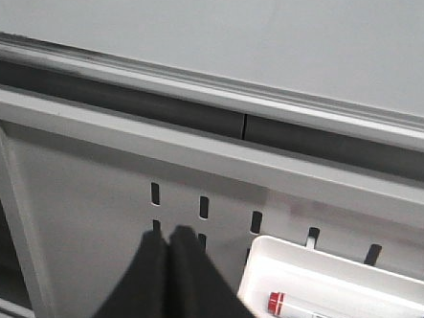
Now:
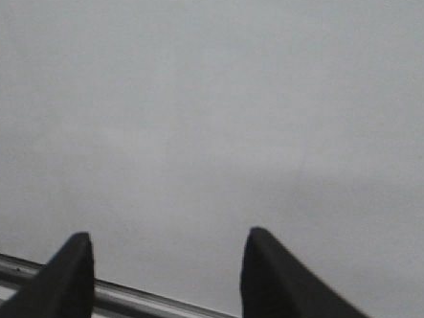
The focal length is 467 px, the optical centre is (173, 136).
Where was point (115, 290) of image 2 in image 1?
[56, 53]
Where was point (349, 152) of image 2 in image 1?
out of view
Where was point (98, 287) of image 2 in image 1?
[32, 50]
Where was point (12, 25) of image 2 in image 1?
out of view
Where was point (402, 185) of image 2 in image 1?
out of view
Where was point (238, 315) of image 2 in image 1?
[206, 73]
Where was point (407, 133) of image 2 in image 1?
out of view
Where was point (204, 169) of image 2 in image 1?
out of view
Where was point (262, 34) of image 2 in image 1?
out of view
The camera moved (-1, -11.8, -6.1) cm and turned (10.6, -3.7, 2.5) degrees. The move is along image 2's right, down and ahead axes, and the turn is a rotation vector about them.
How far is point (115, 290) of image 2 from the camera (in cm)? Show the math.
Match in image 1: (56, 53)
Lens distortion: small
With the camera's turn undone = (56, 53) rotated by (-10.6, 3.7, -2.5) degrees = (88, 145)
Disparity in y = 145 - 290 = -145 px
Pixels from centre = 145 - 136 = 9 px
Depth = (focal length * move down - pixels from centre * move ahead) / disparity = (467 * (-11.8) - 9 * (-6.1)) / (-145) = (-5510.6 - (-54.9)) / (-145) = -5455.7 / (-145) = 37.6 cm
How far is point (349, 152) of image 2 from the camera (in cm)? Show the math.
Match in image 1: out of view, so can't triangulate
Estimated depth ~ 25.3 cm
